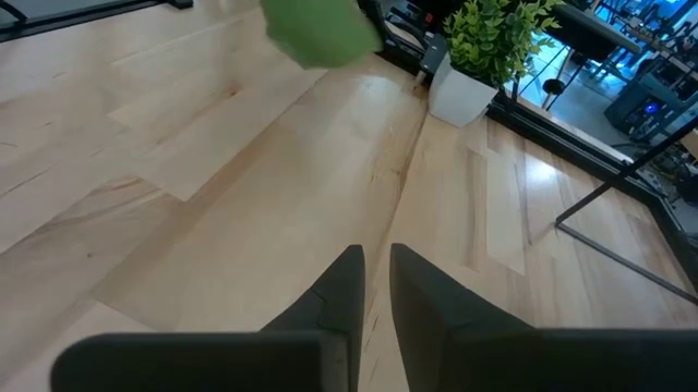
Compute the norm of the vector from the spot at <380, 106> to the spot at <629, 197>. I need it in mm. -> The distance from the spot at <380, 106> to the spot at <629, 197> is 428 mm.
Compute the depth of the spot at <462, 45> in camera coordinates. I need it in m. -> The estimated depth of the spot at <462, 45> from the camera is 0.402 m.
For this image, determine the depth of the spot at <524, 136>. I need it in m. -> The depth of the spot at <524, 136> is 0.546 m.
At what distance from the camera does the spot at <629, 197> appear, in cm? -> The spot at <629, 197> lies at roughly 54.3 cm from the camera.
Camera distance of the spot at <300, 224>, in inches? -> In camera coordinates, the spot at <300, 224> has a depth of 10.2 in.
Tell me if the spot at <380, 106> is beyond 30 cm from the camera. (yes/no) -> Yes.
